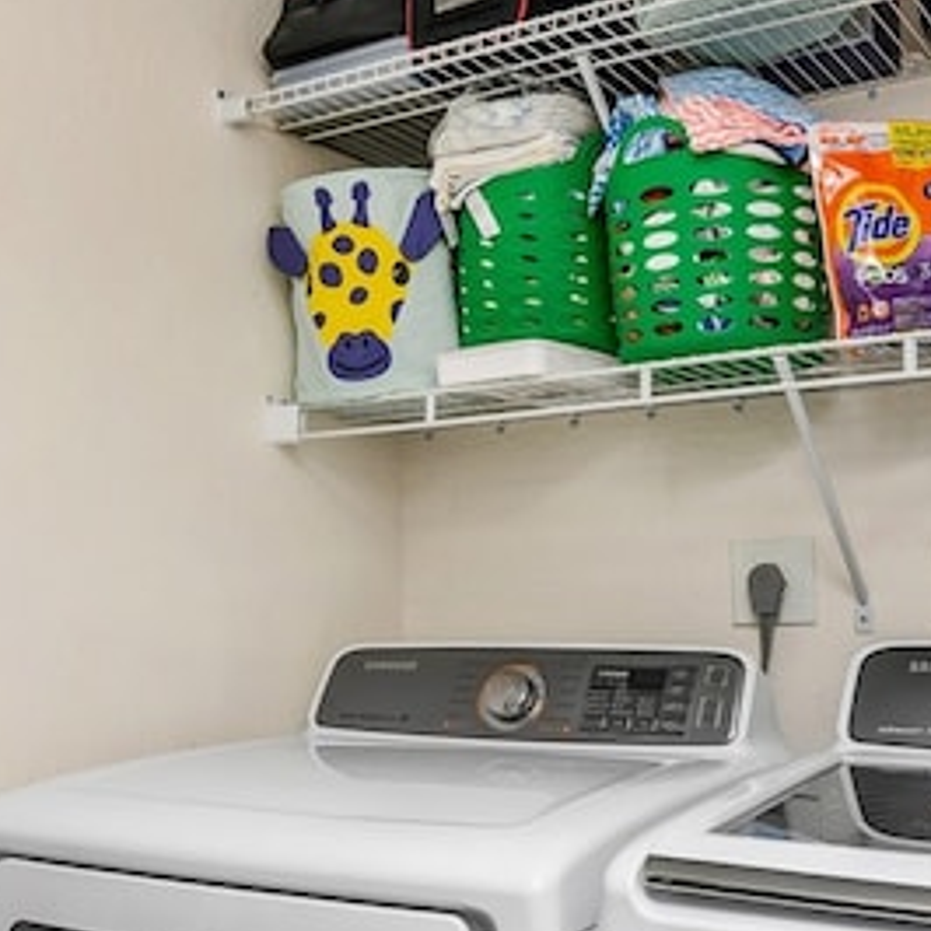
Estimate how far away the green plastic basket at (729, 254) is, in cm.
163.5
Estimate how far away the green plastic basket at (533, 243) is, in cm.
178.7
